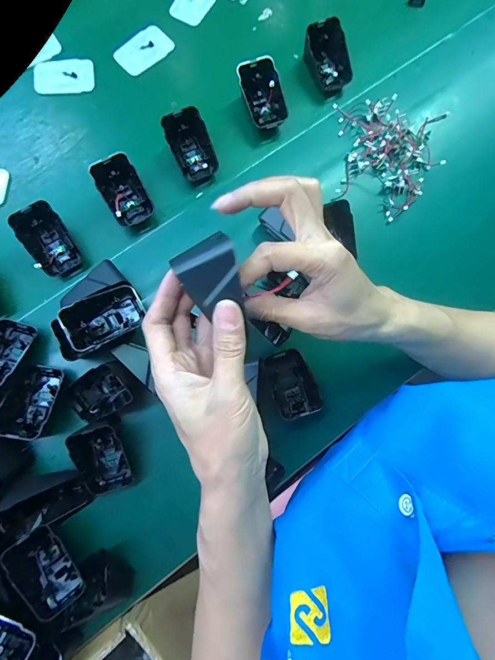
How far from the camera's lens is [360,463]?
221 mm

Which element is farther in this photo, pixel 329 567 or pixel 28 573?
pixel 28 573

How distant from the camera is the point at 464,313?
30.0 centimetres

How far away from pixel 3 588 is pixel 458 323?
0.44 metres

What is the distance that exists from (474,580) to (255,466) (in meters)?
0.12

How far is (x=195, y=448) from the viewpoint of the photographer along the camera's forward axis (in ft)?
0.68

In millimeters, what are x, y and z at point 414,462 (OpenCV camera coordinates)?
(97, 77, 199)

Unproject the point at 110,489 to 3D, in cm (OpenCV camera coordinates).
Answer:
(-13.2, 15.4, 33.0)

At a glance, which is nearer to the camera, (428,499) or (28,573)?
(428,499)

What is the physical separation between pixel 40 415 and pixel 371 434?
0.31 meters

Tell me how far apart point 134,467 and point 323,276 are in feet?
0.83

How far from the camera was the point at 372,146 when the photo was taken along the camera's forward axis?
0.40 metres

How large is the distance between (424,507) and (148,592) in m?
0.30

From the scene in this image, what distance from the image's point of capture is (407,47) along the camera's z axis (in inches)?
25.35

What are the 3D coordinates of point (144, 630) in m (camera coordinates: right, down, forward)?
(-0.096, 0.283, 0.321)

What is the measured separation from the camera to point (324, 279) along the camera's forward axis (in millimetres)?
221

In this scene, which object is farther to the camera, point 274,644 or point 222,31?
point 222,31

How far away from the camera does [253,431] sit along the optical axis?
21.2 cm

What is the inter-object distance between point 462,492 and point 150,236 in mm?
354

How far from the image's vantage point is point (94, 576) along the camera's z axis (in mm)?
300

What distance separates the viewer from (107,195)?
36.2 centimetres

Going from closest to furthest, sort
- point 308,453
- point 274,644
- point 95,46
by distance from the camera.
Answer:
point 274,644
point 308,453
point 95,46

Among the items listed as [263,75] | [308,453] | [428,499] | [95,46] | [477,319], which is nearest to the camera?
[428,499]
